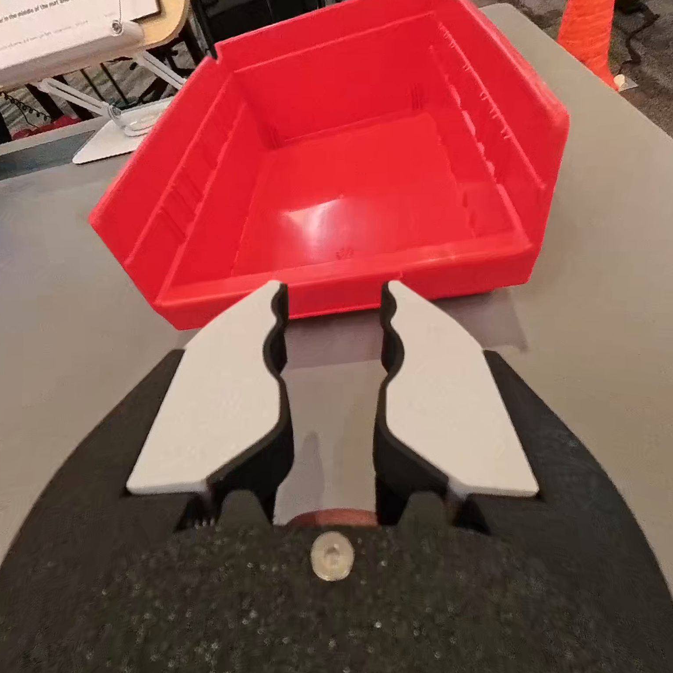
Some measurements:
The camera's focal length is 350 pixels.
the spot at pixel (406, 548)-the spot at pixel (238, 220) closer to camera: the spot at pixel (406, 548)
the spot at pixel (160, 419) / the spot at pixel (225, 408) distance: 1.3cm
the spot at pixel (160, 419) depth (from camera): 7.5cm
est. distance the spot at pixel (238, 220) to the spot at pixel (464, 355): 26.5cm
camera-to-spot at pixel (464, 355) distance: 9.2cm
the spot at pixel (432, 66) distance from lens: 31.1cm
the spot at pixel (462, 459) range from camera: 6.8cm
